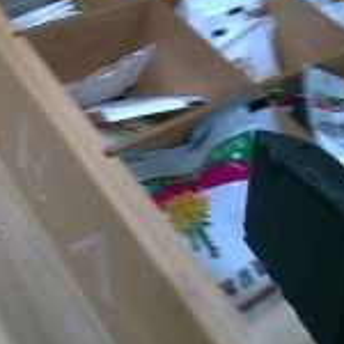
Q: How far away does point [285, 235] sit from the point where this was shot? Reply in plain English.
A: Somewhere near 0.092 metres.
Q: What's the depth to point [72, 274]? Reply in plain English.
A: Its depth is about 0.220 metres.
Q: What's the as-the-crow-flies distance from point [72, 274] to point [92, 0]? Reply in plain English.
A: About 0.144 metres apart.
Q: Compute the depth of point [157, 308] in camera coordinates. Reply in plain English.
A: It's 0.163 metres away.
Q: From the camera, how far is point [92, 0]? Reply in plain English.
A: Looks like 0.261 metres.
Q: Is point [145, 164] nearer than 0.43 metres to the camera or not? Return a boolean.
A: True
